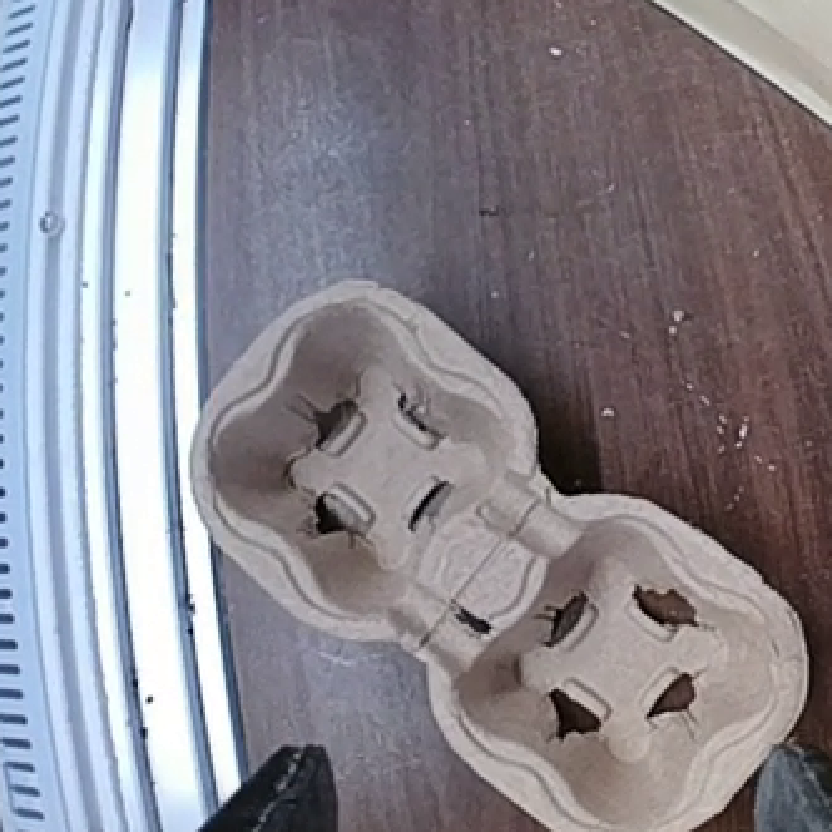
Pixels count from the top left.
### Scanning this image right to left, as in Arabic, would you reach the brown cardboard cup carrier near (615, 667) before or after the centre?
Before.

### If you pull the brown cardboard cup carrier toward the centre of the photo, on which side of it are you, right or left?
Left.

